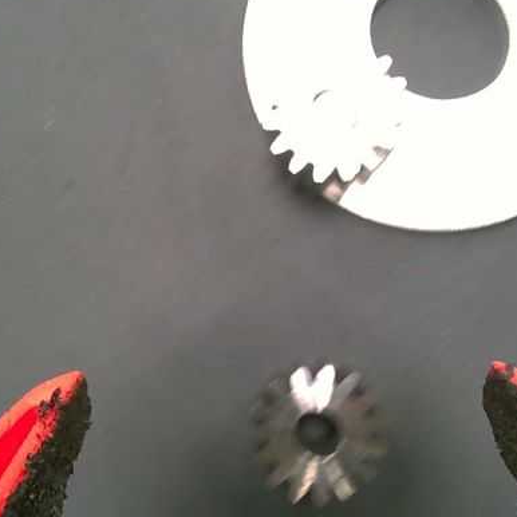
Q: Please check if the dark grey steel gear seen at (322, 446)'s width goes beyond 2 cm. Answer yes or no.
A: Yes.
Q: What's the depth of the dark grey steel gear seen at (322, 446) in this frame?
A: About 176 mm.
